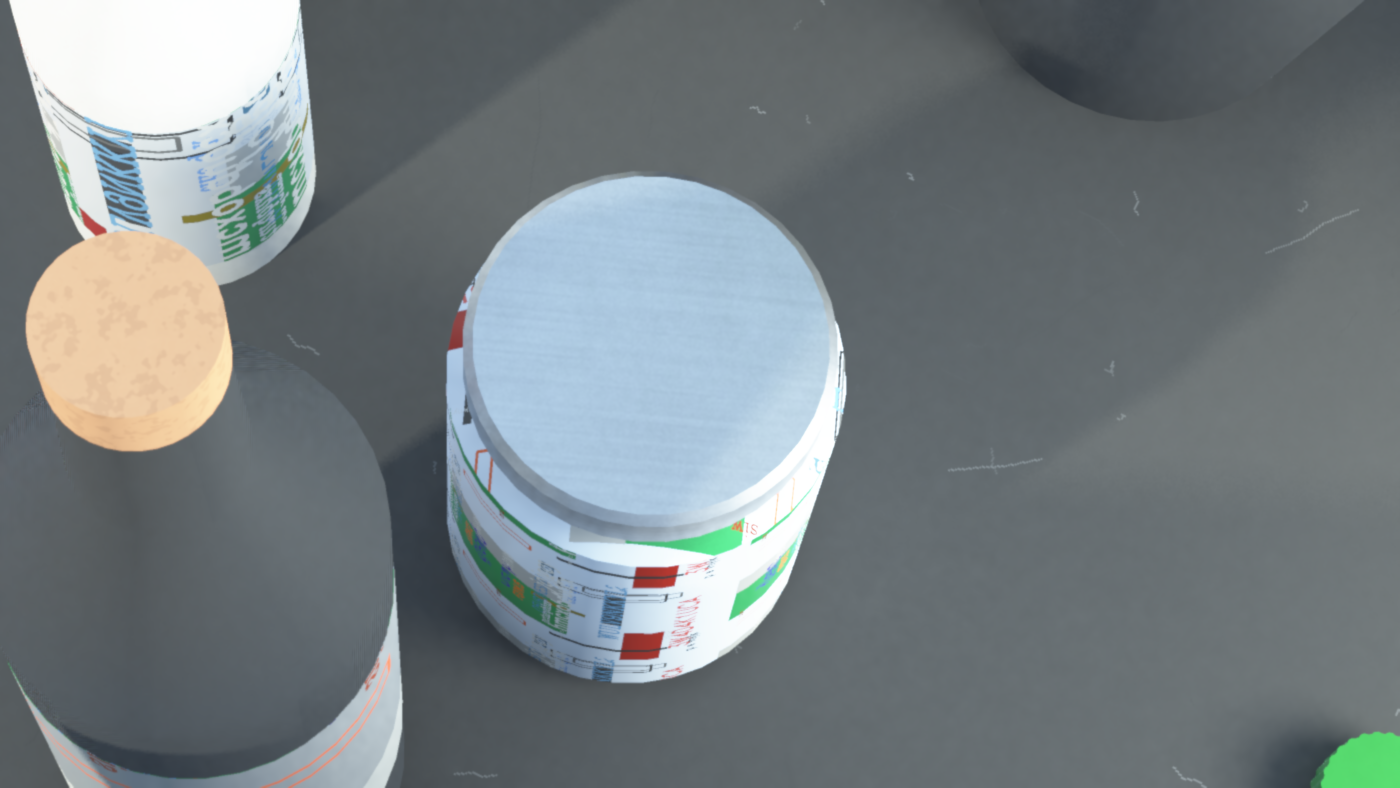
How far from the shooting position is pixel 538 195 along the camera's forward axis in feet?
2.862

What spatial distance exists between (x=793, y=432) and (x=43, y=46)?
0.585 ft

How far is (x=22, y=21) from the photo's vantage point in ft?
2.464

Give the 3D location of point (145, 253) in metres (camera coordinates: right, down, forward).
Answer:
(-0.085, -0.021, 0.543)

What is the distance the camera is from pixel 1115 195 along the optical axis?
882mm

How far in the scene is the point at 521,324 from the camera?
2.383 ft

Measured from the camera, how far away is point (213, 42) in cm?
74.4

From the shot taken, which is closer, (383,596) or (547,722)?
(383,596)

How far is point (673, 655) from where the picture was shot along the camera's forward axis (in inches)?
31.87

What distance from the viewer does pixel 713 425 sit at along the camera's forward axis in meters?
0.722

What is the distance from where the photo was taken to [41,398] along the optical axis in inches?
25.31

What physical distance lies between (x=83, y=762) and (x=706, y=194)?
0.566 feet

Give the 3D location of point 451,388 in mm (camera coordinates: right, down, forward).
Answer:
(-52, -1, 741)

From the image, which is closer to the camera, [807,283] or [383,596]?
[383,596]

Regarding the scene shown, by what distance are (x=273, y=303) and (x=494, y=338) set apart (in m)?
0.148

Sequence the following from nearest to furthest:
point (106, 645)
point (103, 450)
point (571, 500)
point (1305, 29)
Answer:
point (103, 450)
point (106, 645)
point (571, 500)
point (1305, 29)
